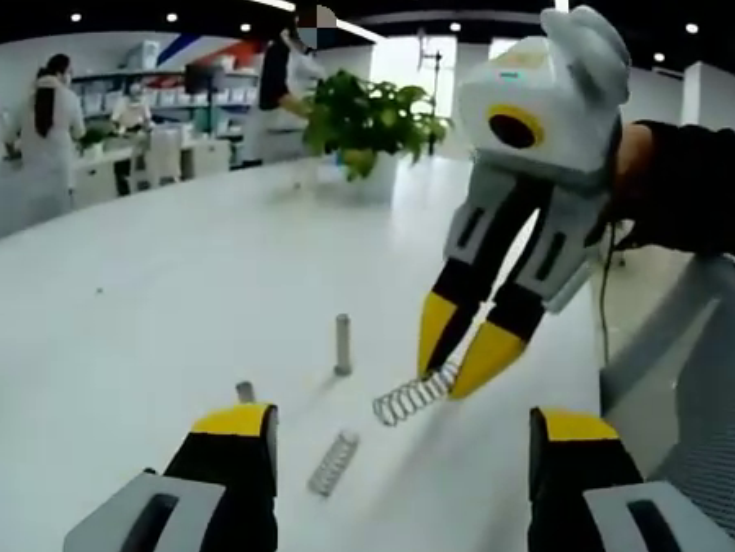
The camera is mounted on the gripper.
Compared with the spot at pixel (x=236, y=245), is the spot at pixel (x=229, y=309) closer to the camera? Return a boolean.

True

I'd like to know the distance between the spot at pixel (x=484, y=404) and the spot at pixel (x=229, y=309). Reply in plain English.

approx 29 centimetres

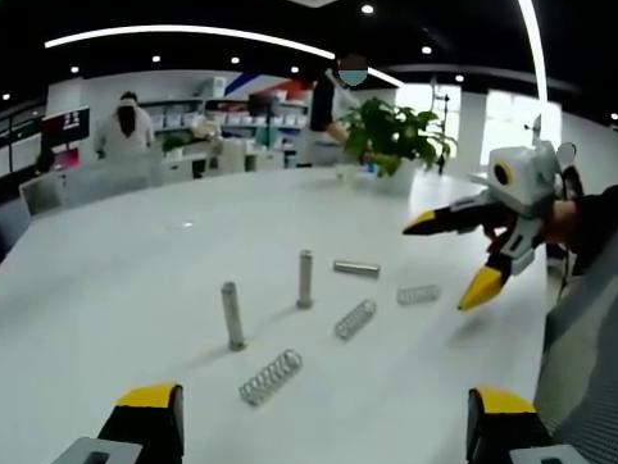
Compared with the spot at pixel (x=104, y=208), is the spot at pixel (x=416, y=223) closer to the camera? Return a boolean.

True

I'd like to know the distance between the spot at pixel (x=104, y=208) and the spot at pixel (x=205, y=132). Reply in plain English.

approx 258 centimetres

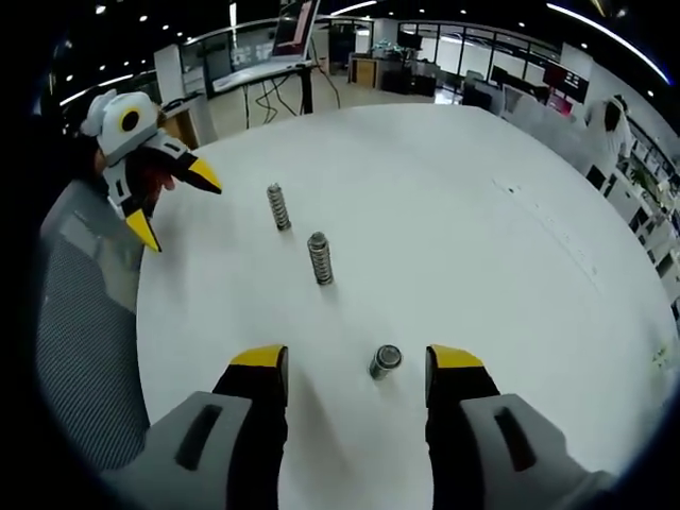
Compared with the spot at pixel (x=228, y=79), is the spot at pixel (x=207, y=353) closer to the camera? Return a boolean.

True

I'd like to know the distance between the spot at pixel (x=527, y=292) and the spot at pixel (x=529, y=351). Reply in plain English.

approx 7 centimetres

